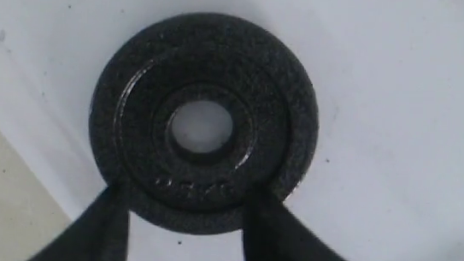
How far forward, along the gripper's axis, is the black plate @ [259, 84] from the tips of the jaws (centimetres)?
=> Roughly 6 centimetres.
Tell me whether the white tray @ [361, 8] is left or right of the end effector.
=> Right.
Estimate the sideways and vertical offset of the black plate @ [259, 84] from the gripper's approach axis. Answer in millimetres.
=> 29 millimetres right; 20 millimetres up.
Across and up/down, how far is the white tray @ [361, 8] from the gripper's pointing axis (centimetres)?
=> 7 centimetres right; 5 centimetres up.
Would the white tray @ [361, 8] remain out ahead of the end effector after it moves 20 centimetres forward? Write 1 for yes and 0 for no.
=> 0
